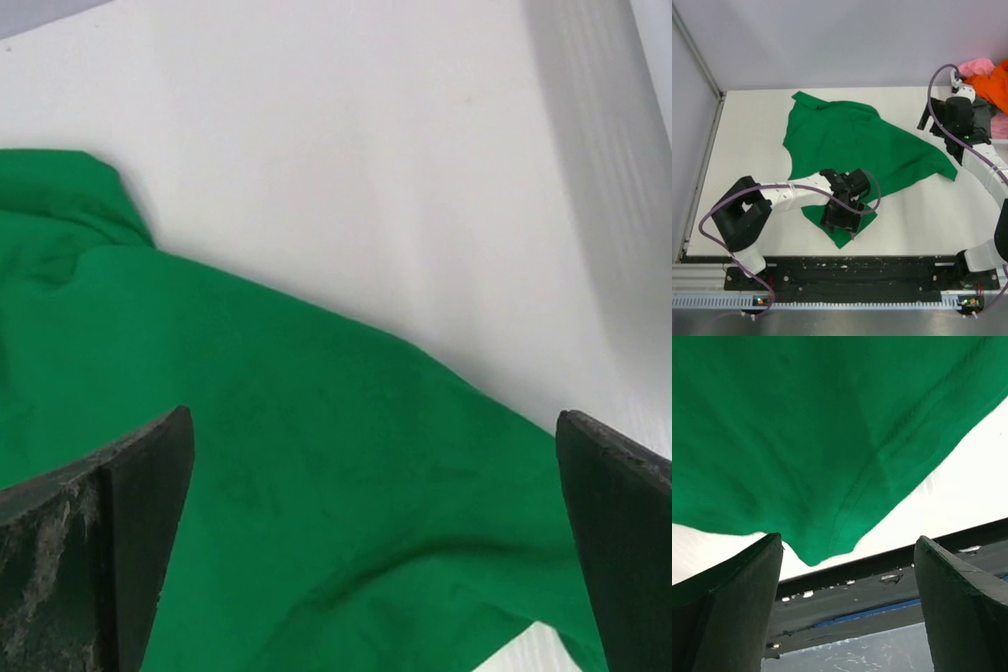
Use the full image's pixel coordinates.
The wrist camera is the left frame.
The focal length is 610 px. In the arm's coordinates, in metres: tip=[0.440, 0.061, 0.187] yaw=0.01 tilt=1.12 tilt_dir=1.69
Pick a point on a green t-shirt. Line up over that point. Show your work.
Green t-shirt: pixel (259, 464)
Where the gripper would land: (451, 456)
Error right in the image ≈ -0.103 m
Error up in the image ≈ -0.003 m
Image right, in the arm's axes = (cos(yaw), sin(yaw)) = (cos(0.01), sin(0.01)) = (1.000, 0.010)
Image up, in the arm's axes = (-sin(yaw), cos(yaw)) = (-0.010, 1.000)
Move = error right · image right + error up · image up = -0.103 · (1.000, 0.010) + (-0.003) · (-0.010, 1.000) = (-0.103, -0.004) m
New position = tip + move = (0.440, 0.061) + (-0.103, -0.004) = (0.337, 0.057) m
Distance to move = √((-0.103)² + (-0.004)²) = 0.103 m
Lined up to begin with (within 0.02 m)? 0.103 ≥ 0.02, so no
